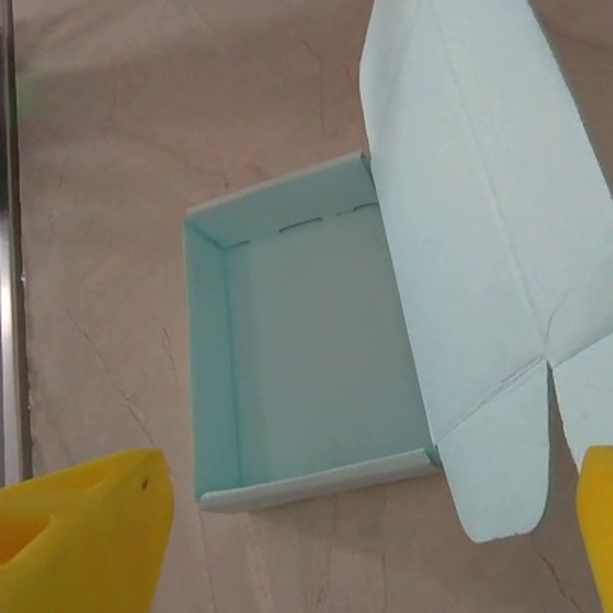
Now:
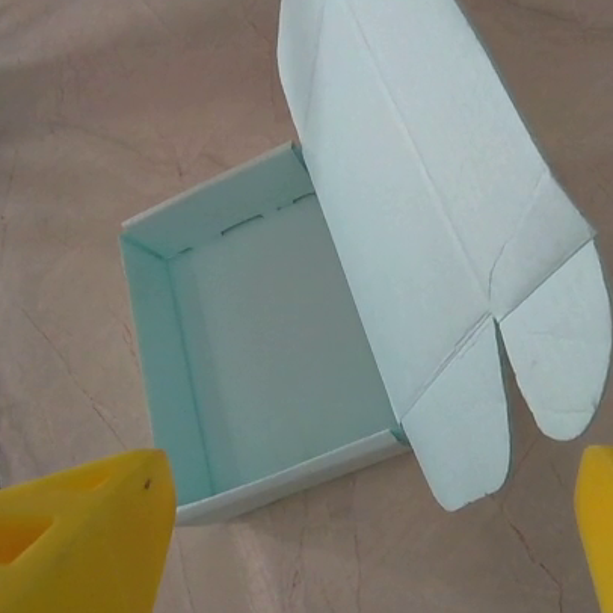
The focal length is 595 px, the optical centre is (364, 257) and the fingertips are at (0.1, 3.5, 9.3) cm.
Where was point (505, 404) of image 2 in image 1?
[548, 448]
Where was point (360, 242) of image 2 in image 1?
[417, 258]
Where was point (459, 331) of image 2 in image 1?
[510, 369]
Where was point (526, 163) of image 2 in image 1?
[602, 219]
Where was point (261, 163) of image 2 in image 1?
[327, 169]
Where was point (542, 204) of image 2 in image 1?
out of view
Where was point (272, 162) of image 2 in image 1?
[338, 168]
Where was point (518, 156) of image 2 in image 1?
[595, 210]
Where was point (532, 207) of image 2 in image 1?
[602, 262]
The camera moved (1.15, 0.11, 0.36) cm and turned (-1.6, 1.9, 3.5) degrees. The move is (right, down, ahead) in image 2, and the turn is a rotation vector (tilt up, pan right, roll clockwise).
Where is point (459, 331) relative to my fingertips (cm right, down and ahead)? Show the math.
Same point in image 1: (510, 369)
Lens distortion: small
Corrected for the turn = (510, 369) rotated by (1.6, -1.9, -3.5) degrees = (495, 343)
Parallax in x = 495 - 459 = 36 px
Pixels from centre = 495 - 364 = 131 px
Depth = (focal length * move right - pixels from centre * move ahead) / parallax = (595 * 1.15 - 131 * 0.36) / 36 = (684.25 - 47.16) / 36 = 637.09 / 36 = 17.7 cm
Right of the camera = (x - centre x) * depth / focal length = (459 - 364) * 17.7 / 595 = 2.8 cm
Down from the camera = (y - centre y) * depth / focal length = (331 - 257) * 17.7 / 595 = 2.2 cm
From the fingertips = (right, down, depth) - fingertips = (2.8, 2.2, 17.7) - (0.1, 3.5, 9.3) = (2.7, -1.3, 8.4) cm
Between the fingers? no
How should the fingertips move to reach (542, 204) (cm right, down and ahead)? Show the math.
Same point in image 1: out of view, so can't triangulate
Depth by eye ≈ 12.6 cm
Right of the camera = (x - centre x) * depth / focal length = (542 - 364) * 12.6 / 595 = 3.8 cm
Down from the camera = (y - centre y) * depth / focal length = (204 - 257) * 12.6 / 595 = -1.1 cm
From the fingertips = (right, down, depth) - fingertips = (3.8, -1.1, 12.6) - (0.1, 3.5, 9.3) = (3.7, -4.6, 3.3) cm
Between the fingers? no
